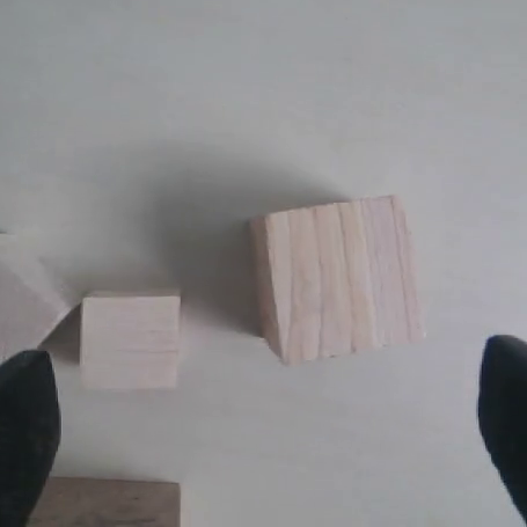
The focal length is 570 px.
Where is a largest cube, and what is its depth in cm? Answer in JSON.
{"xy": [335, 269], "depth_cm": 22.9}
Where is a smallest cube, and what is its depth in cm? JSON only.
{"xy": [129, 329], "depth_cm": 24.2}
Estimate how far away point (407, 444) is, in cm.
29.7
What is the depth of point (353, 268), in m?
0.230
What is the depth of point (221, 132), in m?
0.290
